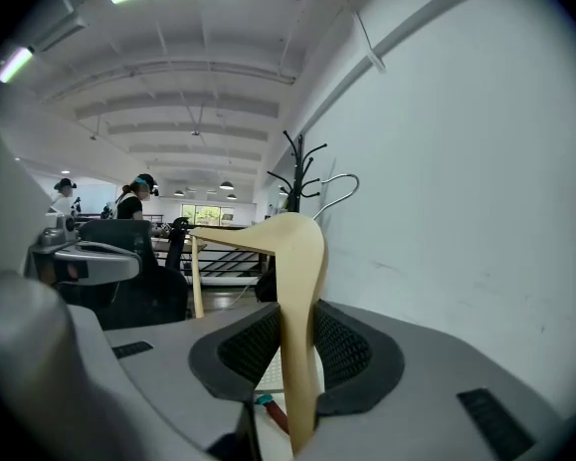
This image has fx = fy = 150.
(1) Please report the distance between the lens and the spot at pixel (334, 157). (Unit: cm)
Solution: Maybe 89.0 cm.
(2) How far is the spot at pixel (329, 181) from me, looking through this camera in cm?
Solution: 94.6 cm from the camera.
(3) how much further back is the spot at pixel (365, 134) compared to the spot at pixel (436, 245)
(Unit: cm)
Solution: Around 28.1 cm, I think.
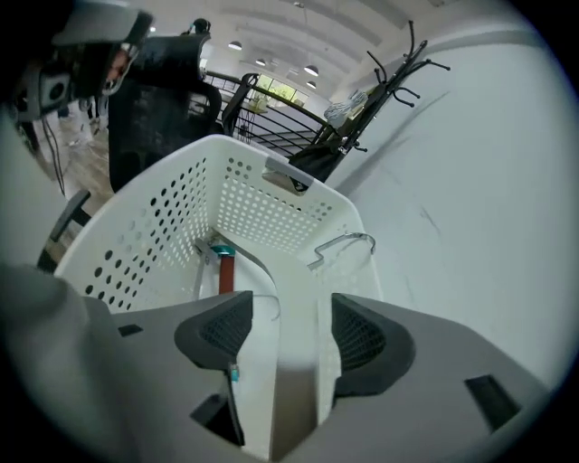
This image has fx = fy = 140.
(4) Please report the distance between the lens and the spot at pixel (182, 138). (Unit: cm)
Solution: Maybe 34.4 cm.
(5) How far is the spot at pixel (342, 184) from me, looking through this camera in cm?
Solution: 100.0 cm from the camera.
(6) how much further back is the spot at pixel (384, 261) compared to the spot at pixel (415, 221)
(Unit: cm)
Solution: Around 6.5 cm, I think.
